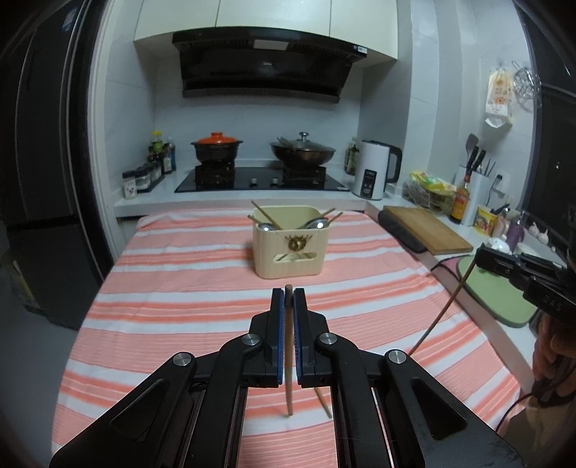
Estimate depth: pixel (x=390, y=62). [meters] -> The z-distance from the camera to pixel (x=390, y=62) is 0.809 m.
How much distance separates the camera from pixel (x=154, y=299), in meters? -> The distance from the camera to pixel (x=154, y=299) comes out to 0.392 m.
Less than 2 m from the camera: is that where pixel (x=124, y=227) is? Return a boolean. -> true
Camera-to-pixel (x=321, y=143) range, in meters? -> The distance from the camera to pixel (x=321, y=143) is 1.298 m.
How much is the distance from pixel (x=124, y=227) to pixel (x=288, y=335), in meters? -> The distance separating pixel (x=124, y=227) and pixel (x=288, y=335) is roughly 0.898 m.
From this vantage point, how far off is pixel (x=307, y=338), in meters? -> The camera sees pixel (x=307, y=338) at a depth of 0.082 m.
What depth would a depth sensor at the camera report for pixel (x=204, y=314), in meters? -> Judging by eye, pixel (x=204, y=314) is 0.386 m from the camera.
